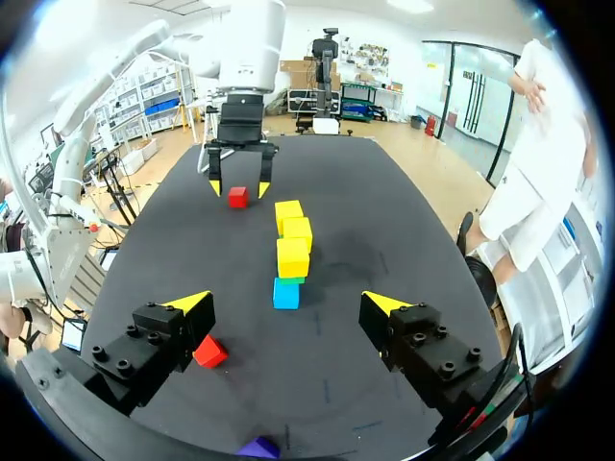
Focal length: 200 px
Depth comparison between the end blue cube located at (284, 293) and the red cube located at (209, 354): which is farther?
the end blue cube

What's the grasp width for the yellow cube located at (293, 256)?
roughly 3.0 centimeters

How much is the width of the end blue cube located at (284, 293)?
roughly 3.0 centimeters

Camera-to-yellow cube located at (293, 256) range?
roughly 19.3 centimeters

